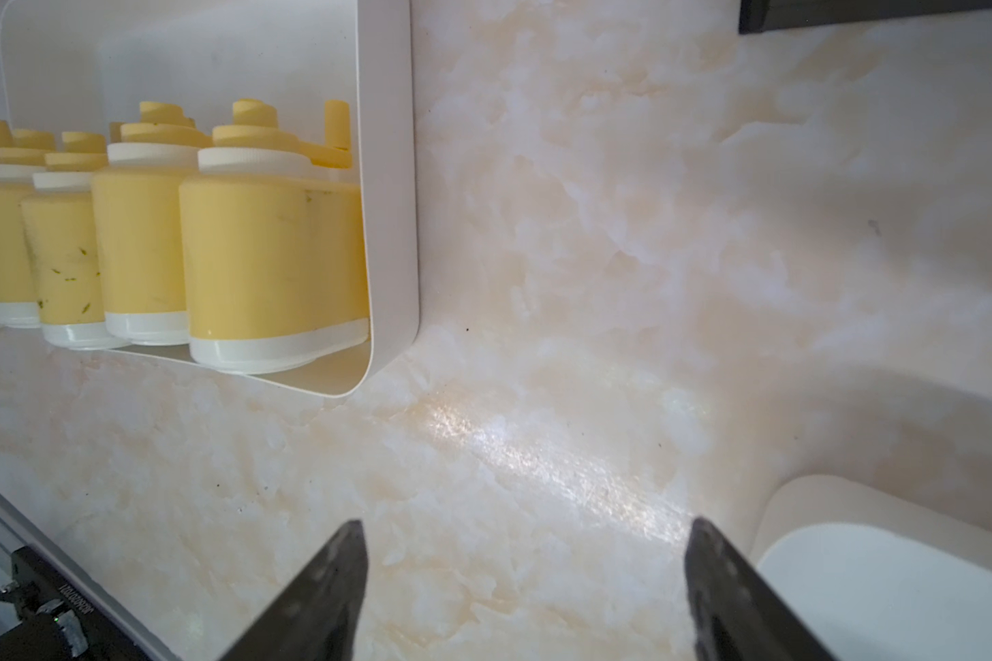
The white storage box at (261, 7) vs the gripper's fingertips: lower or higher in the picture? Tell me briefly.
In the picture, the white storage box at (261, 7) appears higher than the gripper's fingertips.

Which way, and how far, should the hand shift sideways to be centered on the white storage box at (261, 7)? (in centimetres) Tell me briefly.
Looks like 14.1 centimeters left.

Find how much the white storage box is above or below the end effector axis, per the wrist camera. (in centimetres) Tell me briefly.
Target offset 10.7 centimeters up.

